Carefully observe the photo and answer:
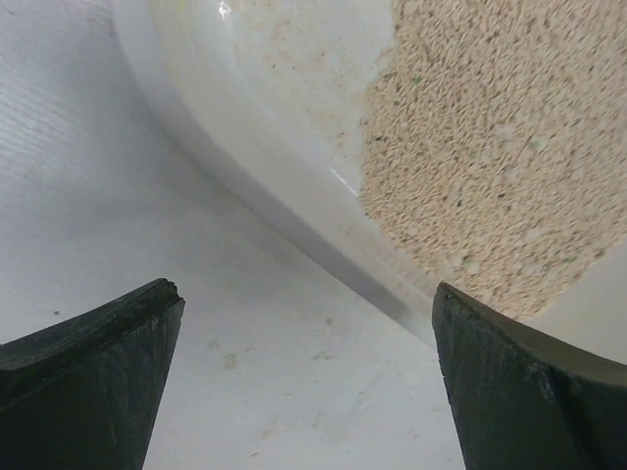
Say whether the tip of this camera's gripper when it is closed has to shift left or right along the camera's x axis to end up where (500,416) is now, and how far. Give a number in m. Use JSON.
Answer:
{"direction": "right", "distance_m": 0.044}

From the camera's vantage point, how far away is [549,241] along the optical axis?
0.966 feet

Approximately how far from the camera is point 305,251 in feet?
0.75

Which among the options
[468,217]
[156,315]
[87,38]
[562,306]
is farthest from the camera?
[562,306]

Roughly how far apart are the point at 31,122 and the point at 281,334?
0.533 feet

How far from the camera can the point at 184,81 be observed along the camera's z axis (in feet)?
0.58

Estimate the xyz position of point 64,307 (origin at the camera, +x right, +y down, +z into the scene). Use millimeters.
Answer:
(-117, 34, 198)

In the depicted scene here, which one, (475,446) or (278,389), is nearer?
(475,446)

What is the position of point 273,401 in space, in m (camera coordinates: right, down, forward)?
(-0.026, 0.108, 0.274)

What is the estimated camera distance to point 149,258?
0.667 feet

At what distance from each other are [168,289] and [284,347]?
132 mm

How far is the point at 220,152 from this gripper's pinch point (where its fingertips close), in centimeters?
8.2

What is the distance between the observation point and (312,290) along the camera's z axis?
0.808ft

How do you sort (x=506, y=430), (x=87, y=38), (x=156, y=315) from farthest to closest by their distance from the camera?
(x=87, y=38)
(x=156, y=315)
(x=506, y=430)

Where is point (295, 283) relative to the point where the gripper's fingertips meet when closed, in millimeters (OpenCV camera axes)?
(-6, 9, 91)

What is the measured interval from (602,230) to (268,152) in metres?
0.26

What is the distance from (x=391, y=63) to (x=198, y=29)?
0.09 meters

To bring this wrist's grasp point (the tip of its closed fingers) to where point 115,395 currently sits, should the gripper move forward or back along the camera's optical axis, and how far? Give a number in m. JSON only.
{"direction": "back", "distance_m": 0.046}

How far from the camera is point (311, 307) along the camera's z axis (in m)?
0.25

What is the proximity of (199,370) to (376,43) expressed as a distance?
19.7 centimetres

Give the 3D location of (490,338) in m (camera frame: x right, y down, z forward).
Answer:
(0.041, 0.024, 0.096)

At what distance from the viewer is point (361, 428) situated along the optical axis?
31.8 cm

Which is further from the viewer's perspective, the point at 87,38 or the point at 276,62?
the point at 276,62

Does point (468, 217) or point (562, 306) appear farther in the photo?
point (562, 306)

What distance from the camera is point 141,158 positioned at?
183mm

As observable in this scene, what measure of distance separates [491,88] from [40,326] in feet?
0.84

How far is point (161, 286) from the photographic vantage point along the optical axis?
0.441 feet
